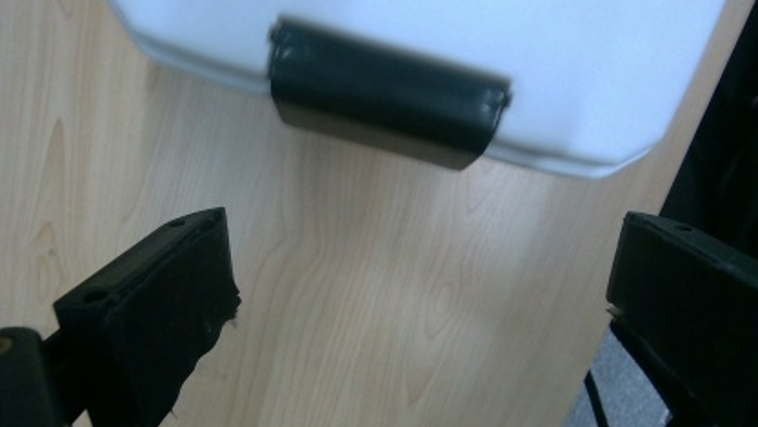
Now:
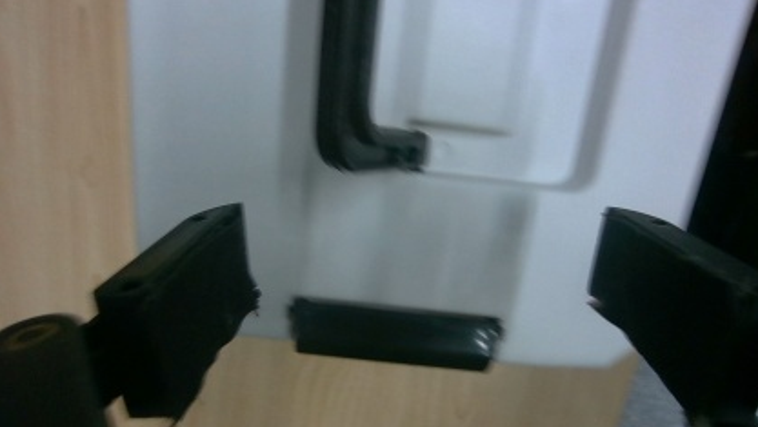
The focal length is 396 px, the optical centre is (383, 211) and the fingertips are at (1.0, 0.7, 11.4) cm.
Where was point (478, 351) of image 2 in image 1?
[481, 118]
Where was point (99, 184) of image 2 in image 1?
[76, 14]
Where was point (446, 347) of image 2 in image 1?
[448, 109]
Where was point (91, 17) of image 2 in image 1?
out of view
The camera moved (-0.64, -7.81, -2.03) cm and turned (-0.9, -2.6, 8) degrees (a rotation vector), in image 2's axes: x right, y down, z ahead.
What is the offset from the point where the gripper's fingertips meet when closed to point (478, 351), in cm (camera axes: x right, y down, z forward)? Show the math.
Same point in image 1: (481, 118)
Lens distortion: small
Without the rotation = (481, 118) rotated by (0.9, 2.6, -8) degrees = (486, 96)
Shift in y = 96 - 351 = -255 px
Pixels from centre = 96 - 211 = -115 px
Depth = (focal length · move down - pixels from centre · move ahead) / shift = (396 · (-7.81) - (-115) · (-2.03)) / (-255) = (-3092.76 - 233.45) / (-255) = -3326.21 / (-255) = 13.0 cm
Right of the camera = (x - centre x) · depth / focal length = (478 - 383) · 13.0 / 396 = 3.1 cm
Down from the camera = (y - centre y) · depth / focal length = (351 - 211) · 13.0 / 396 = 4.6 cm
From the fingertips = (right, down, depth) - fingertips = (3.1, 4.6, 13.0) - (1.0, 0.7, 11.4) = (2.1, 3.9, 1.6) cm
Between the fingers? no
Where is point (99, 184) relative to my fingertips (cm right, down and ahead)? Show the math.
Same point in image 1: (76, 14)
Lens distortion: small
Without the rotation = (76, 14) rotated by (0.9, 2.6, -8) degrees = (78, 56)
Shift in y = 56 - 184 = -128 px
Pixels from centre = 56 - 211 = -155 px
Depth = (focal length · move down - pixels from centre · move ahead) / shift = (396 · (-7.81) - (-155) · (-2.03)) / (-128) = (-3092.76 - 314.65) / (-128) = -3407.41 / (-128) = 26.6 cm
Right of the camera ≈ -19.3 cm
Down from the camera ≈ -1.8 cm
From the fingertips = (right, down, depth) - fingertips = (-19.3, -1.8, 26.6) - (1.0, 0.7, 11.4) = (-20.3, -2.5, 15.2) cm
Between the fingers? no
